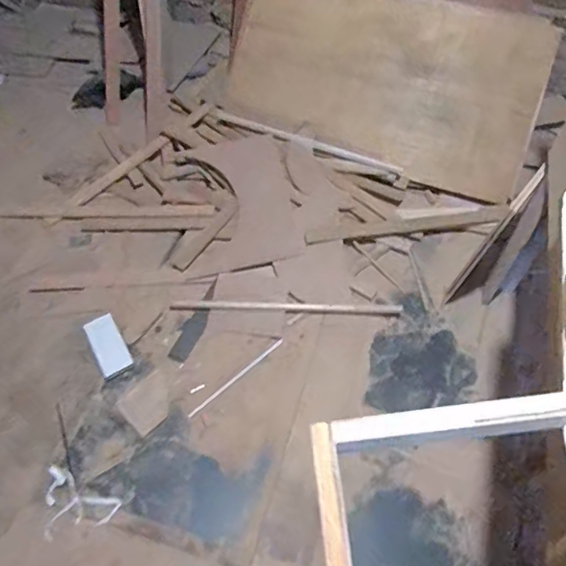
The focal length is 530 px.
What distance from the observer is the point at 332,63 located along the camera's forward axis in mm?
2284

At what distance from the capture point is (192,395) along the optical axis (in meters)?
1.590

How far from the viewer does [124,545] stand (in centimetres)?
135.8

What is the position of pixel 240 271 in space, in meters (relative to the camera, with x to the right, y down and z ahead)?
(-0.145, -0.040, 1.798)

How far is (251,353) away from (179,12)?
5.757ft

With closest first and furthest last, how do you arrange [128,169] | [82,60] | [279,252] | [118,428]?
[118,428], [279,252], [128,169], [82,60]

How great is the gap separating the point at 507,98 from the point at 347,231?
2.685 feet

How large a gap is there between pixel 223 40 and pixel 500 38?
1251mm

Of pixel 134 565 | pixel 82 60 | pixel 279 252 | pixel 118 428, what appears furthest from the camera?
pixel 82 60

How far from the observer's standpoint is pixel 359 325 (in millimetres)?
1703

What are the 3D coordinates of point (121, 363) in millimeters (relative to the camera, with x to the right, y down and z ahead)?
(-491, 243, 1638)

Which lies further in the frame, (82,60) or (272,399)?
(82,60)

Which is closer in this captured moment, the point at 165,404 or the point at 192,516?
the point at 192,516

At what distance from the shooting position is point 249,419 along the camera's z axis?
1.537 metres

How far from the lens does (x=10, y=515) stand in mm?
1395

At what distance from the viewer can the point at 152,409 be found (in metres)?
1.559

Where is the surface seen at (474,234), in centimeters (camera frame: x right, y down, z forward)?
(73.6, -18.6, 200.9)

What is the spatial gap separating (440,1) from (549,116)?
0.639 m

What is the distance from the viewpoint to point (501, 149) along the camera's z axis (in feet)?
6.507

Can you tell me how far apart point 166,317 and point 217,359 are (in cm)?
22.5

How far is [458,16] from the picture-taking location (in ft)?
6.797

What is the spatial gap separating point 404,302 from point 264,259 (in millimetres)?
505

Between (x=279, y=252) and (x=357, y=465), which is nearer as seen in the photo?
(x=357, y=465)
